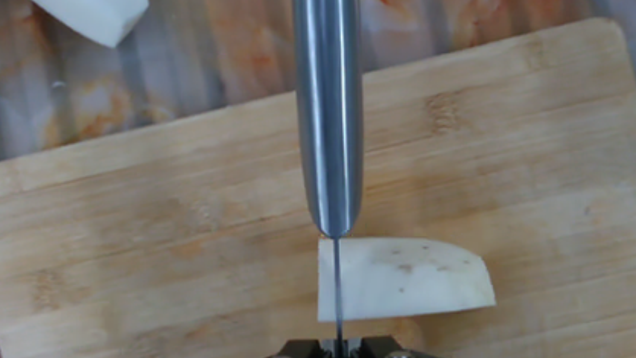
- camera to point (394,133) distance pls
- It's about 33.6 cm away.
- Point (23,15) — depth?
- Somewhere near 37.6 cm.
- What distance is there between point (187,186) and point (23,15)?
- I'd say 13.4 cm.
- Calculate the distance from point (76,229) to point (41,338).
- I'd say 5.7 cm.
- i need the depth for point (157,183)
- 34.9 cm or so.
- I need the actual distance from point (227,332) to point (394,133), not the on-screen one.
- Around 12.8 cm.
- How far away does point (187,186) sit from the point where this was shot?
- Roughly 34.7 cm from the viewpoint.
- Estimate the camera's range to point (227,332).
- It's about 34.2 cm away.
